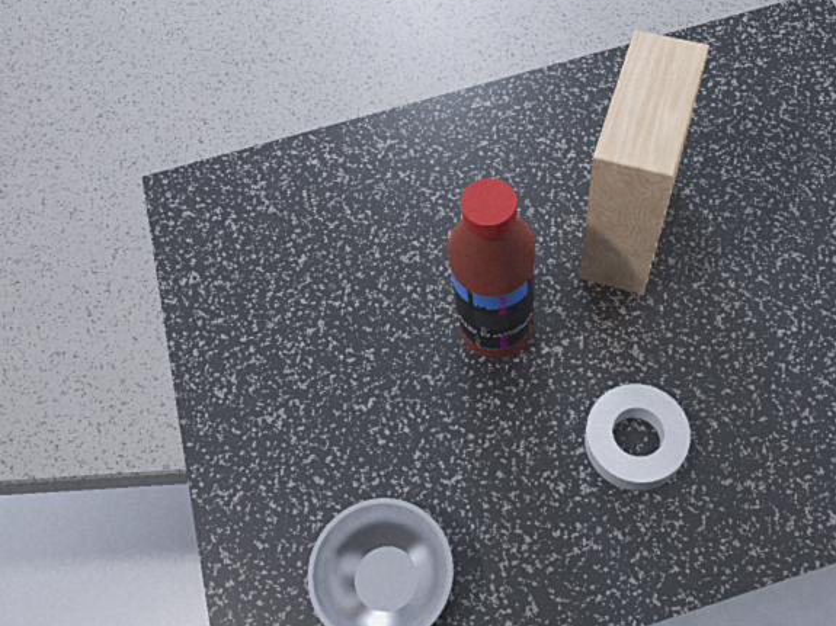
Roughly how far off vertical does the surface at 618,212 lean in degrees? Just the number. 0
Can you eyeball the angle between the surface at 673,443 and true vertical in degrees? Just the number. 90
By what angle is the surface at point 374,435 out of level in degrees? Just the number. 0
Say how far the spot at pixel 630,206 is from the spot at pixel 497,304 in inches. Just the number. 3.8
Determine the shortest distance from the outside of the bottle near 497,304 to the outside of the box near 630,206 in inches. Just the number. 1.7
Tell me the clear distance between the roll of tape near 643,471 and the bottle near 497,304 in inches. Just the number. 2.5
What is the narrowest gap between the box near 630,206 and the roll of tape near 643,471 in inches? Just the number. 2.9
